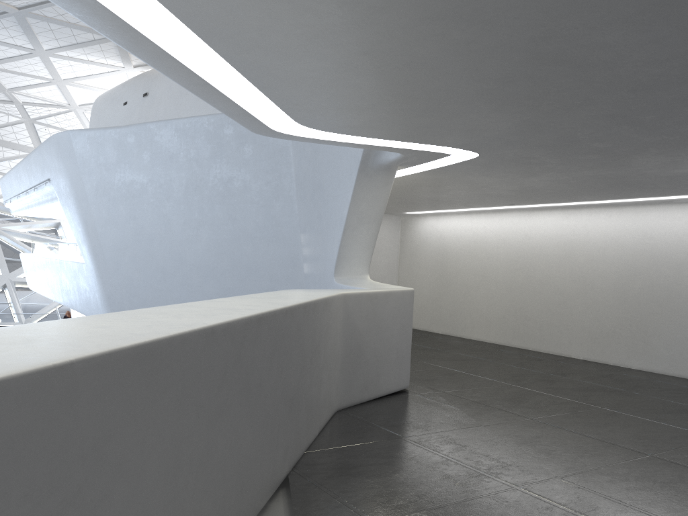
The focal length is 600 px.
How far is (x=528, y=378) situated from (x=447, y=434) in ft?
16.0

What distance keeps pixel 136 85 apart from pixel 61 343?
31.6 metres

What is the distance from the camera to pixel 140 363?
9.33 ft

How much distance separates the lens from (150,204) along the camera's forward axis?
658 inches

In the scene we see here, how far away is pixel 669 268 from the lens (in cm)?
1326

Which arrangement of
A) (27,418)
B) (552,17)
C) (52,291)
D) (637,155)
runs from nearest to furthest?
(27,418) → (552,17) → (637,155) → (52,291)

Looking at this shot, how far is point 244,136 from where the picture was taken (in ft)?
49.4

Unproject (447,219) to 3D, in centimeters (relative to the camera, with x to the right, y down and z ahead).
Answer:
(331, -123, 1900)

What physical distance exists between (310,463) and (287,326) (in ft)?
5.40

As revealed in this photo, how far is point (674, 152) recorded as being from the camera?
27.0 feet

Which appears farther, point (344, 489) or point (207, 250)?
point (207, 250)

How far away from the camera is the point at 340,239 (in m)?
11.6

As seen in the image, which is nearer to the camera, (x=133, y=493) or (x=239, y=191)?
(x=133, y=493)

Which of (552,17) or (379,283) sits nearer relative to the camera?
(552,17)

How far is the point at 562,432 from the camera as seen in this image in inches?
313

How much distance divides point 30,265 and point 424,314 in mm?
20874

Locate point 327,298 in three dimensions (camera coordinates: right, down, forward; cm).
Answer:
(-20, 50, 735)

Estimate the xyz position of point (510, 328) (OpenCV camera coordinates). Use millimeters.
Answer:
(4683, 1977, 16778)

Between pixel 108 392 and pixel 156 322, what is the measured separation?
1.08 meters

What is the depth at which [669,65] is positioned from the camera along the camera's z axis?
5.02 meters

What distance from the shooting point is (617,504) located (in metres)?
5.51

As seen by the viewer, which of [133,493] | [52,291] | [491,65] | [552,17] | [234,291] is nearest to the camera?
[133,493]

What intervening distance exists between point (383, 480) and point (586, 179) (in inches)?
292
